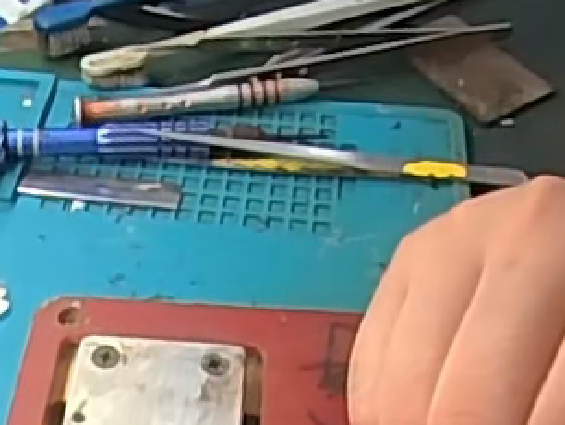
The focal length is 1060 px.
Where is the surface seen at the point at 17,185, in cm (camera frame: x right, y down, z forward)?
(-9.4, -0.9, 37.1)

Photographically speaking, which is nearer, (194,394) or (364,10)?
(194,394)

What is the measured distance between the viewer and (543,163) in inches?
15.61

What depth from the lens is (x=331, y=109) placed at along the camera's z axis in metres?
0.41

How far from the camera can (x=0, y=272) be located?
13.64 inches

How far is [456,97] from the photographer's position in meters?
0.42

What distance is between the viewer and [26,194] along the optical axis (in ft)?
1.22

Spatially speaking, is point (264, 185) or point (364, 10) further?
point (364, 10)

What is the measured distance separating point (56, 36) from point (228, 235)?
0.12 m

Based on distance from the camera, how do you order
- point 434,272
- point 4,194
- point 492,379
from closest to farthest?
1. point 492,379
2. point 434,272
3. point 4,194

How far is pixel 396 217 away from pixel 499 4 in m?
0.14

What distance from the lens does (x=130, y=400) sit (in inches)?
9.74

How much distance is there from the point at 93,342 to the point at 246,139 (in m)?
0.14

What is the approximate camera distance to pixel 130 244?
0.36 metres

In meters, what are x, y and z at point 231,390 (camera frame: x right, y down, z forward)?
(-0.012, 0.041, 0.250)

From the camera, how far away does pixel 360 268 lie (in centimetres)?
35.7

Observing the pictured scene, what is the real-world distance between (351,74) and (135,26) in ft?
0.32

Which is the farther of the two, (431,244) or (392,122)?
(392,122)

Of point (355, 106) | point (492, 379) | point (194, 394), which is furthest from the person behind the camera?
point (355, 106)

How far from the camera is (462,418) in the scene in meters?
0.20

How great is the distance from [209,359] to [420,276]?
5.9 centimetres

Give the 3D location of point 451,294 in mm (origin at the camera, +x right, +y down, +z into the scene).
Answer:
(34, 16, 219)

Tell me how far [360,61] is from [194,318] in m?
0.19
